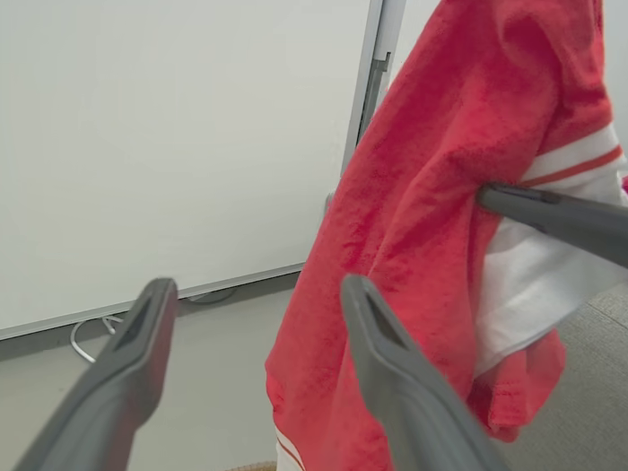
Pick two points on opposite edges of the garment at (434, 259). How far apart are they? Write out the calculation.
Physical size ~ 10.8 cm
Opposite edges: (332, 202), (552, 327)
Apparent size = sqrt((552 - 332)**2 + (327 - 202)**2) = 253 px
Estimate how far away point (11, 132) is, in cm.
57.3
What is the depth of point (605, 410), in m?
0.40
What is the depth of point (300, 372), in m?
0.25
